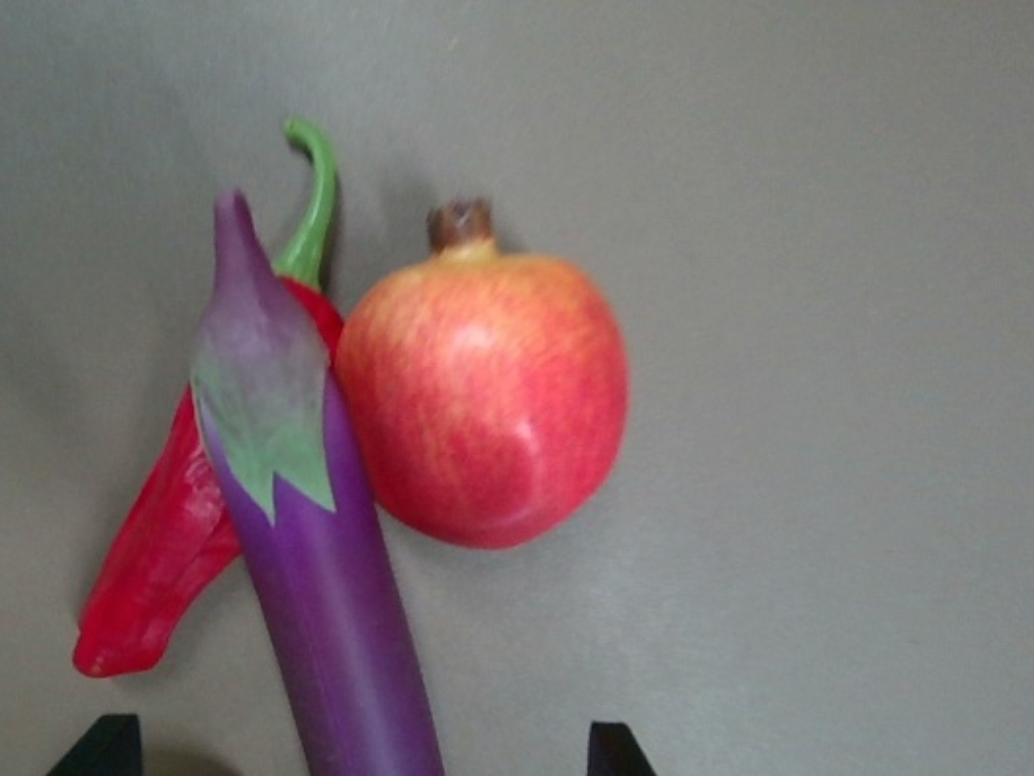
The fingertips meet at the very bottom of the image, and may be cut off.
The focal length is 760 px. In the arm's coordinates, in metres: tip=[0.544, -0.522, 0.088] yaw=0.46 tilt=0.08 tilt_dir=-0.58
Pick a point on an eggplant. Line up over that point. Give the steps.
Eggplant: pixel (337, 649)
Going straight down, the gripper lands at: (368, 704)
Offset right in the image ~ -0.007 m
Offset up in the image ~ 0.017 m
Image right, in the arm's axes = (cos(yaw), sin(yaw)) = (cos(0.46), sin(0.46)) = (0.896, 0.444)
Image up, in the arm's axes = (-sin(yaw), cos(yaw)) = (-0.444, 0.896)
Move = offset right * image right + offset up * image up = -0.007 * (0.896, 0.444) + 0.017 * (-0.444, 0.896) = (-0.014, 0.012) m
Goal = tip + move = (0.544, -0.522) + (-0.014, 0.012) = (0.530, -0.510) m
Length of the move = sqrt((-0.014)**2 + 0.012**2) = 0.018 m
Already lined up (within 0.02 m)? 0.018 < 0.02, so yes
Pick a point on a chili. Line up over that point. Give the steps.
Chili: pixel (165, 561)
Going straight down, the gripper lands at: (368, 704)
Offset right in the image ~ -0.056 m
Offset up in the image ~ 0.033 m
Image right, in the arm's axes = (cos(yaw), sin(yaw)) = (cos(0.46), sin(0.46)) = (0.896, 0.444)
Image up, in the arm's axes = (-sin(yaw), cos(yaw)) = (-0.444, 0.896)
Move = offset right * image right + offset up * image up = -0.056 * (0.896, 0.444) + 0.033 * (-0.444, 0.896) = (-0.065, 0.005) m
Goal = tip + move = (0.544, -0.522) + (-0.065, 0.005) = (0.479, -0.517) m
Length of the move = sqrt((-0.065)**2 + 0.005**2) = 0.065 m
Already lined up (within 0.02 m)? 0.065 >= 0.02, so no
